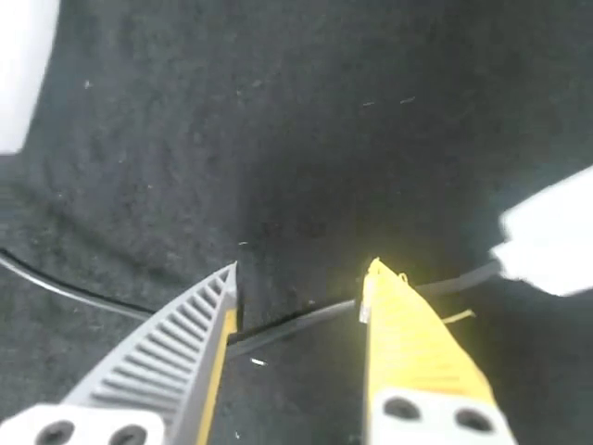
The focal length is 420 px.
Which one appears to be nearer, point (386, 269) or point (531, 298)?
point (386, 269)

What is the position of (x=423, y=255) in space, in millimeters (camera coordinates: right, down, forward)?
(46, 13, 141)

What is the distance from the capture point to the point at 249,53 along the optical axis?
12.9 cm

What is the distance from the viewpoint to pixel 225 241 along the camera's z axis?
5.42 inches

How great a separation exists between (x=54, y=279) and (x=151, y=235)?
34mm

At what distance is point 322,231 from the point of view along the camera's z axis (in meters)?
0.138

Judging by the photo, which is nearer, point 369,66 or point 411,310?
point 411,310

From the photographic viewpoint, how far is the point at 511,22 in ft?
0.429

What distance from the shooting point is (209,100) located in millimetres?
130

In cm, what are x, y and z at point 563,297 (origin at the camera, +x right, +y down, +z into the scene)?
(9.6, 2.8, 14.6)

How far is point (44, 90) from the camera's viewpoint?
12.7 centimetres

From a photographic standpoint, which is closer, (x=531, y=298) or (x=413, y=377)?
(x=413, y=377)

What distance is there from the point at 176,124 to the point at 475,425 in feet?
0.359

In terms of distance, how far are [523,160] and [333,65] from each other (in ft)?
0.226

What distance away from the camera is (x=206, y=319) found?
0.331ft

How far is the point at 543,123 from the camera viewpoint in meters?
0.136

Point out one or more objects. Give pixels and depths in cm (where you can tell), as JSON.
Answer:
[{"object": "cord", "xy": [288, 325]}, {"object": "socket", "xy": [556, 242], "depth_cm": 13.2}]

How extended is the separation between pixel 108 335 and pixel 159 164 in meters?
0.059
